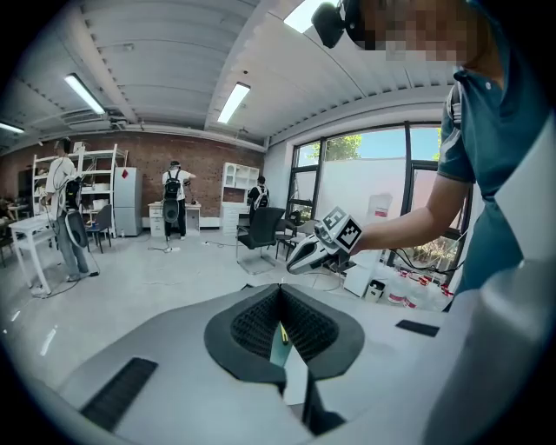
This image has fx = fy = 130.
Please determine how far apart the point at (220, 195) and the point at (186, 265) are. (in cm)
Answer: 287.0 cm
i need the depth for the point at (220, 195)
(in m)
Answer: 4.303 m
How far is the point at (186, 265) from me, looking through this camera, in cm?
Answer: 200.2 cm
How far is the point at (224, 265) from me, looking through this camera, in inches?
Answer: 91.0 in
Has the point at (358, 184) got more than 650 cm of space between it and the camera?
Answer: No
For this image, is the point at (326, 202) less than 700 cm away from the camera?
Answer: Yes
